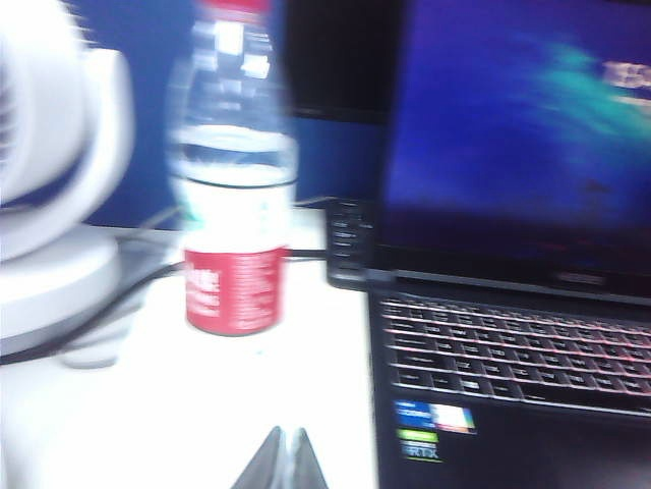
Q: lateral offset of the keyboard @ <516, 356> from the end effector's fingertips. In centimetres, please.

right 13.2 centimetres

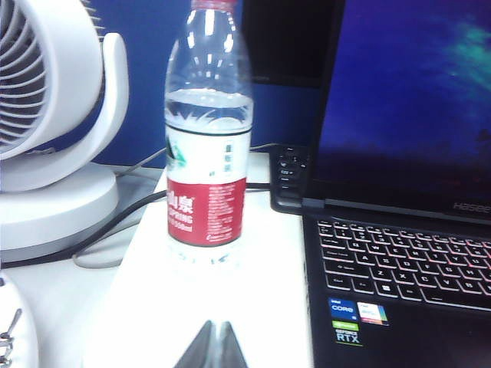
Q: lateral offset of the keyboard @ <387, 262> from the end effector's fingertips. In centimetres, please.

right 12.7 centimetres

